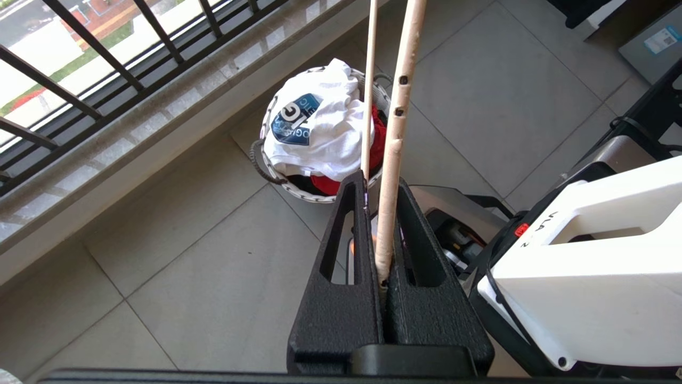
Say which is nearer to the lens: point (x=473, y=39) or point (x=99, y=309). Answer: Point (x=99, y=309).
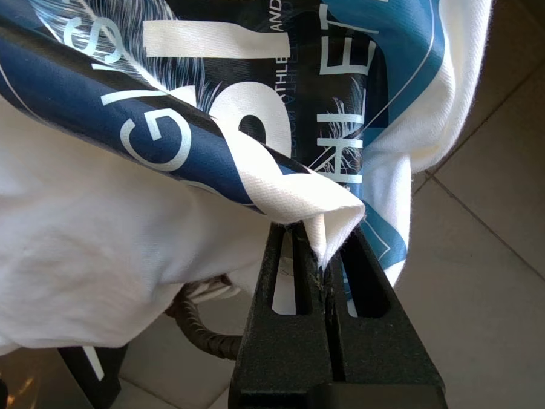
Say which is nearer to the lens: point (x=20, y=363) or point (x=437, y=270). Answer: Point (x=20, y=363).
